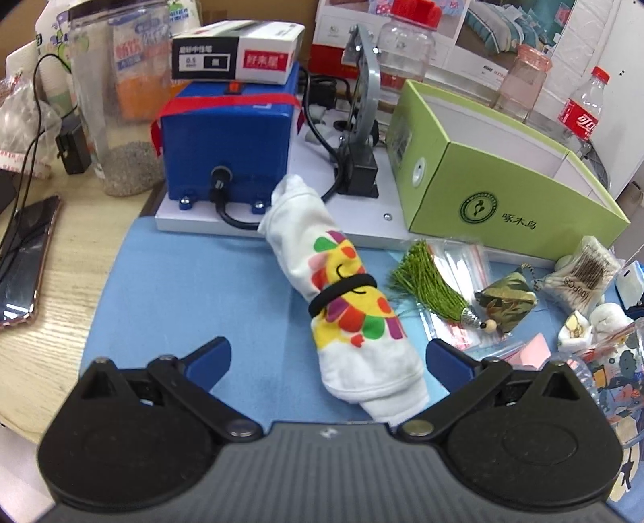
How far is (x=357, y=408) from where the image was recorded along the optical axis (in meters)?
0.170

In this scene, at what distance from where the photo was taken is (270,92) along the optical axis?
20.0cm

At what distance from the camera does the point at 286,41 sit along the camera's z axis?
0.181 meters

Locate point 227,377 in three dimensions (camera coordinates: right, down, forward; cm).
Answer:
(-6.3, 6.7, 16.6)

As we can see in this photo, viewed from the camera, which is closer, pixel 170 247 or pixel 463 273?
pixel 170 247

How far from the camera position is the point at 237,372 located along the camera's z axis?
0.557 ft

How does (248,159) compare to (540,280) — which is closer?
(248,159)

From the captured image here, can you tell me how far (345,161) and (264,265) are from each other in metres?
0.125

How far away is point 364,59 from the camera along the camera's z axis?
0.803 ft

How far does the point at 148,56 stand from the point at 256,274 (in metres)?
0.210

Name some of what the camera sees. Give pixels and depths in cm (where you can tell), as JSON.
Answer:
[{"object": "blue mat", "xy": [181, 290], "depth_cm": 19.4}, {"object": "blue machine", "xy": [230, 145], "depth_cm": 19.3}, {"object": "phone", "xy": [24, 258]}, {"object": "green tassel", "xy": [427, 282], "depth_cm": 22.1}, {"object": "rolled white cloth", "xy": [354, 318], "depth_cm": 16.8}, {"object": "camouflage pouch", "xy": [507, 302], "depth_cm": 20.0}]

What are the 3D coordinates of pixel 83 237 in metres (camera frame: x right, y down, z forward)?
(-0.233, -0.028, 0.208)

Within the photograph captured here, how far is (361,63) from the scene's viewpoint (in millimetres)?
255

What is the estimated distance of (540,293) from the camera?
0.850 ft

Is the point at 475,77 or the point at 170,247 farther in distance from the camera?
the point at 475,77

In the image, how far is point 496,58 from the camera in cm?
35.4

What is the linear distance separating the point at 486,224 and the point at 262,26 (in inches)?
11.21

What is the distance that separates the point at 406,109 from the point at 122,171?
290 millimetres
